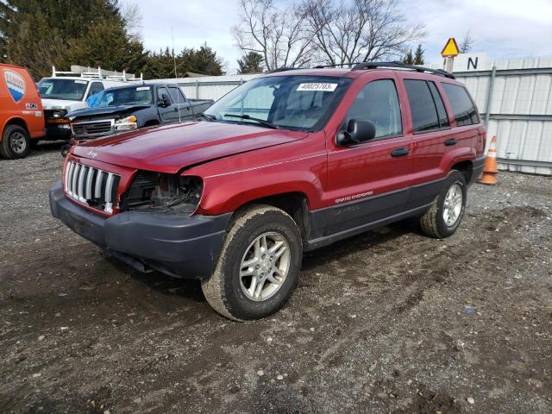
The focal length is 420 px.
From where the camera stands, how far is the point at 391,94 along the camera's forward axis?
4.06 meters

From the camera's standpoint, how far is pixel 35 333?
9.63 ft

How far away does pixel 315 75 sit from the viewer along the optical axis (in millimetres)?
3896

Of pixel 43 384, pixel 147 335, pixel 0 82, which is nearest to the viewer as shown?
pixel 43 384

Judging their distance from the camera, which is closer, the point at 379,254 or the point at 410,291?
the point at 410,291

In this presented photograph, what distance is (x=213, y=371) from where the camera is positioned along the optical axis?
2590 mm

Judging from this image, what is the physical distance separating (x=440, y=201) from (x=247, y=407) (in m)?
3.53

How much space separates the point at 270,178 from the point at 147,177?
831 millimetres

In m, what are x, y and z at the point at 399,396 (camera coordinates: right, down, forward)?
(0.71, 1.08, 2.41)

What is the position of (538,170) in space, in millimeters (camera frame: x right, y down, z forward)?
(6083, -849, 9750)

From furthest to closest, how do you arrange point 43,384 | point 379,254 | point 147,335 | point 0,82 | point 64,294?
point 0,82 → point 379,254 → point 64,294 → point 147,335 → point 43,384

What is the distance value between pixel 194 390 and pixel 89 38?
37.1m

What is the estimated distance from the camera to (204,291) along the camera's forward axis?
2.98 m

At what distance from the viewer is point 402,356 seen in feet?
9.14

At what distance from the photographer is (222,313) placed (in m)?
3.03

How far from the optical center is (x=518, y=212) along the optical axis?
666cm

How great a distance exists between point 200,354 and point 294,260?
0.99 meters

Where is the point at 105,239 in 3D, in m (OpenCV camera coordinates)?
(-1.15, 0.22, 2.83)

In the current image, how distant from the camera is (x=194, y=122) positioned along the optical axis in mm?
3916

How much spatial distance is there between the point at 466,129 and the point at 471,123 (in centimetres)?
30

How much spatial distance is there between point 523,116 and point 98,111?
948cm

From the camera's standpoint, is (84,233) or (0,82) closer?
(84,233)

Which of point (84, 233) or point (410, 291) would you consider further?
point (410, 291)
